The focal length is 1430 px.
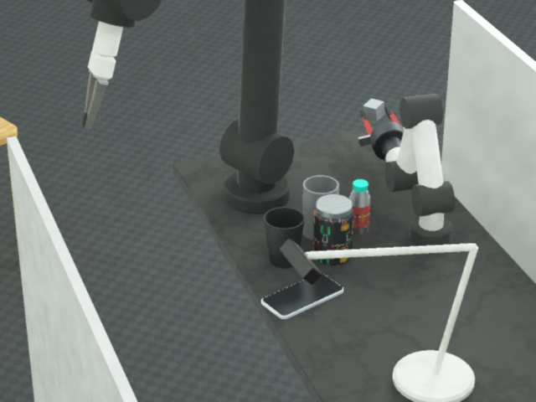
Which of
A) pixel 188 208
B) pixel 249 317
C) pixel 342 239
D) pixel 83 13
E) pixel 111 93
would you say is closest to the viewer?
pixel 342 239

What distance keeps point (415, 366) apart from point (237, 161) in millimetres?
661

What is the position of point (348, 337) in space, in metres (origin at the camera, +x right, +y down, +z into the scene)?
(0.149, 0.253, 2.643)

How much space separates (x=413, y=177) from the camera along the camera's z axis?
2939 millimetres

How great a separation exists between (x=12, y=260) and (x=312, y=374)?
1.916m

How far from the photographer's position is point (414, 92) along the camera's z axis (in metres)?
5.200

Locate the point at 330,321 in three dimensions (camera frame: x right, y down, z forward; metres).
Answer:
(0.117, 0.226, 2.686)

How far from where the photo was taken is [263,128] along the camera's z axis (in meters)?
2.933

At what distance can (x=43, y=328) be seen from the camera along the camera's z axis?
3.026m

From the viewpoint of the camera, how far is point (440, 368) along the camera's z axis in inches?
99.06

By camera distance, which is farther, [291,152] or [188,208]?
[188,208]

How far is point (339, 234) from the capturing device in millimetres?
2800

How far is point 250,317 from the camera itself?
4.028 metres

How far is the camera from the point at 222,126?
16.323 feet

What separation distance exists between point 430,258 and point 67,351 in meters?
0.741

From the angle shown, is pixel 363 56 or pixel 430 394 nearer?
pixel 430 394

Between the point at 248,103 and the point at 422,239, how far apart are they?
448 mm

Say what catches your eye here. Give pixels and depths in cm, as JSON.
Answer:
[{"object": "cup", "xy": [281, 230], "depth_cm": 277.4}, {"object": "phone", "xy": [301, 296], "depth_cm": 273.9}]
